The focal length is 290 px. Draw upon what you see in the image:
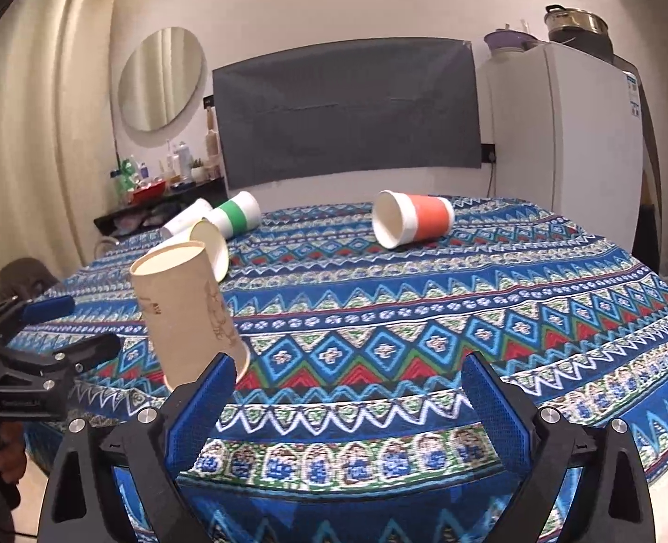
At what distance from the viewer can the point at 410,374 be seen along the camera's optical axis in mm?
166

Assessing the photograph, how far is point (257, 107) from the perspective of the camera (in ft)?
3.586

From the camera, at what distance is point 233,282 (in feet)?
1.047

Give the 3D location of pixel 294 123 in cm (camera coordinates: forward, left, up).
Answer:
(111.3, 17.5, 63.3)

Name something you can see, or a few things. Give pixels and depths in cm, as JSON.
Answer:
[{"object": "orange cup", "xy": [414, 218], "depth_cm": 32.2}]

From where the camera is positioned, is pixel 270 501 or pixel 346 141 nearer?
pixel 270 501

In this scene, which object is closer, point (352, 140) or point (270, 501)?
point (270, 501)

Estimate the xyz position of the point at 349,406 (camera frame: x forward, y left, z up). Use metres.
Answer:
(0.149, -0.008, -0.075)

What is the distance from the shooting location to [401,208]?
315mm

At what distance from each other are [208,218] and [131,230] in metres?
1.029

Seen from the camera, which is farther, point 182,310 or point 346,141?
point 346,141

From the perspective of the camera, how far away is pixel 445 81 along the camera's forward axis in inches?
38.21

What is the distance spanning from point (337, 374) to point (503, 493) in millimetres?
122

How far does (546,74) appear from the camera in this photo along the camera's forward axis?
536 millimetres

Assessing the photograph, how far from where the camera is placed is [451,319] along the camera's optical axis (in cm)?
21.0

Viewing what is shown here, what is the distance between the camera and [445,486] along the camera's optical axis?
94 mm

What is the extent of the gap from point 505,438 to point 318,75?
1302mm

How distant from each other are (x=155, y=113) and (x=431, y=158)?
1391mm
